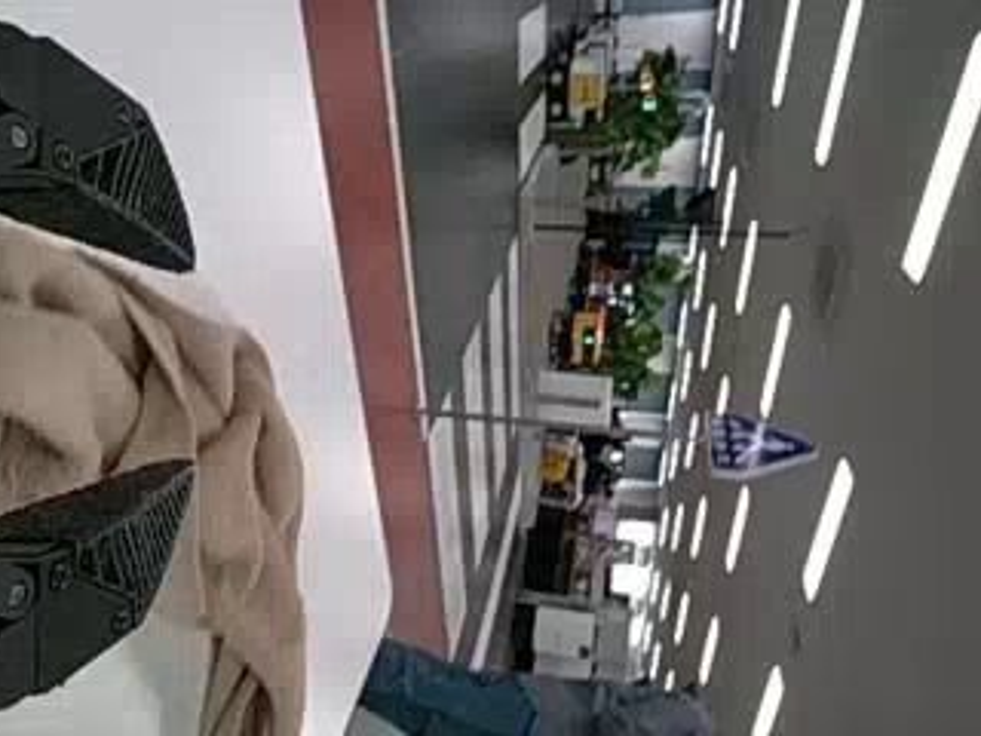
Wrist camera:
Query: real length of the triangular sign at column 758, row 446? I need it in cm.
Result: 46.6
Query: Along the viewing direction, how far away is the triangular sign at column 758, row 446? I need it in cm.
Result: 318.1
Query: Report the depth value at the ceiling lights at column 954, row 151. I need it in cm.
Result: 335.0
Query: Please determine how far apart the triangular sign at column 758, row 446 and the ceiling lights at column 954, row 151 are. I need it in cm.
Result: 184.8
